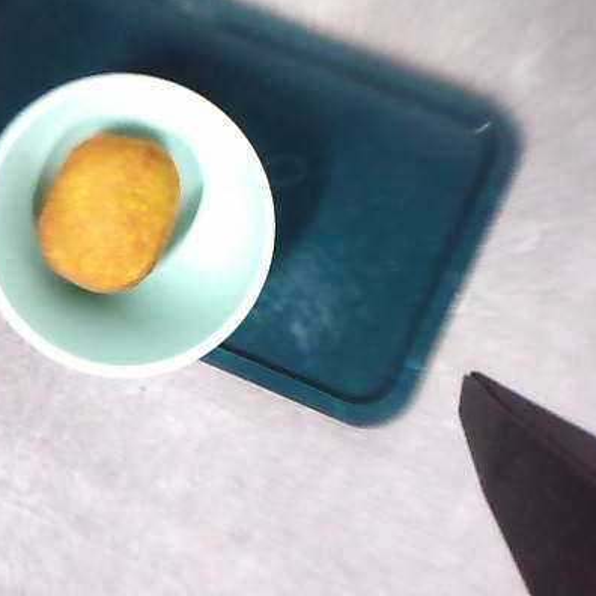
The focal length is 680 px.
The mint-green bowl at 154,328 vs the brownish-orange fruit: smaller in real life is the brownish-orange fruit.
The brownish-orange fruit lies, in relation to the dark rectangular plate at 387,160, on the left side of it in the image.
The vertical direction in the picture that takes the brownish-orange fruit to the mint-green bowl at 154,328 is down.
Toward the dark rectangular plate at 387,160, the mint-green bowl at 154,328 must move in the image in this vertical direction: up.
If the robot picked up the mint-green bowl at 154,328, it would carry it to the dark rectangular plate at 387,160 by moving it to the right in the frame.
